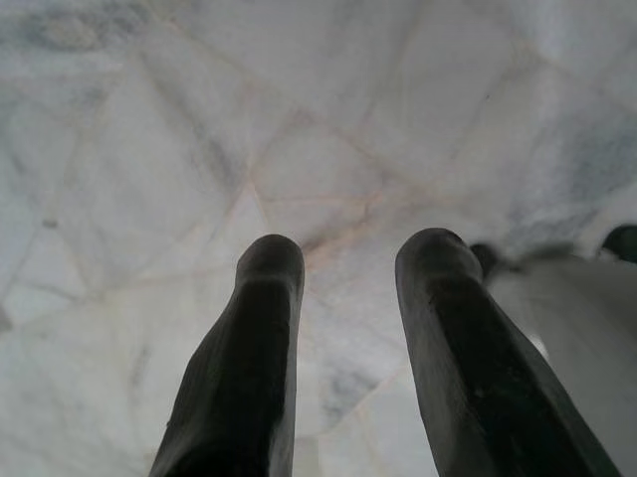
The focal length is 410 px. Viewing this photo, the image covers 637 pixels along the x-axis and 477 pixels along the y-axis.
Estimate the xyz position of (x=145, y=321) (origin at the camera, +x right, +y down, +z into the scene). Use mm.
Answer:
(-293, 140, 672)

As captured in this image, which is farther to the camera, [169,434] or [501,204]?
[501,204]

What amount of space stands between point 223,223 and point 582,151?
51.1 cm

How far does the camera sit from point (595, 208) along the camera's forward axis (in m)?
0.530

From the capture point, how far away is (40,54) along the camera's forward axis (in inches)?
25.82

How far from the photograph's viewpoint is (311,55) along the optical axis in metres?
0.578

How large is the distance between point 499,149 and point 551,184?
0.272 ft

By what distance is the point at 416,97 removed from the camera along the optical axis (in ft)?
1.823

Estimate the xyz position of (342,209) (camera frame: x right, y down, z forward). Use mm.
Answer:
(30, -41, 592)

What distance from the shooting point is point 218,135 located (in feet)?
2.020

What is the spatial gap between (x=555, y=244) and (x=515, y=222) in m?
0.061

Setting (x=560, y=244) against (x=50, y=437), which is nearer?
(x=560, y=244)

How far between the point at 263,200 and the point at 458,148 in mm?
289

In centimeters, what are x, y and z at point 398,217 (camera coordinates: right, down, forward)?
(10.9, -2.9, 57.7)

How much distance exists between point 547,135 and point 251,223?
0.430m

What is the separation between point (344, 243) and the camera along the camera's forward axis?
597mm

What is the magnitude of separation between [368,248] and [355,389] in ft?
0.723

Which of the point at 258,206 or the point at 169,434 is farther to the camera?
the point at 258,206

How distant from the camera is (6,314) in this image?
0.728 metres

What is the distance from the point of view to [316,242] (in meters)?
0.605

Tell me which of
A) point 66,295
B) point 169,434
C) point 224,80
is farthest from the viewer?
point 66,295

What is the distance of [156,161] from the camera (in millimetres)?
637

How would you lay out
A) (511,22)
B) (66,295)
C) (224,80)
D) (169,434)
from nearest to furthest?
(169,434) < (511,22) < (224,80) < (66,295)
